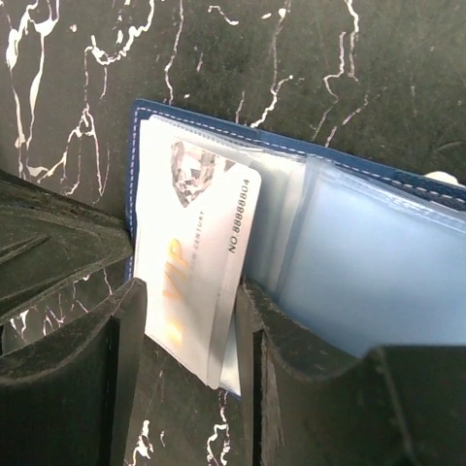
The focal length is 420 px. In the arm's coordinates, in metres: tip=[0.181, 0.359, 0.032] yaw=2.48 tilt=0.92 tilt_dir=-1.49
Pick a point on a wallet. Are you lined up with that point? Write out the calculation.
Wallet: at (399, 257)
Spot straight below the gripper: (198, 283)
Gap right in the image ~ 0.065 m
Gap up in the image ~ 0.020 m
Image right, in the arm's axes = (cos(yaw), sin(yaw)) = (cos(2.48), sin(2.48)) = (-0.789, 0.614)
Image up, in the arm's axes = (-sin(yaw), cos(yaw)) = (-0.614, -0.789)
Move = gap right * image right + gap up * image up = 0.065 * (-0.789, 0.614) + 0.020 * (-0.614, -0.789) = (-0.064, 0.024) m
New position = tip + move = (0.181, 0.359) + (-0.064, 0.024) = (0.117, 0.383) m
Distance to move = sqrt((-0.064)**2 + 0.024**2) = 0.068 m
Lined up (within 0.02 m)? 0.068 >= 0.02, so no
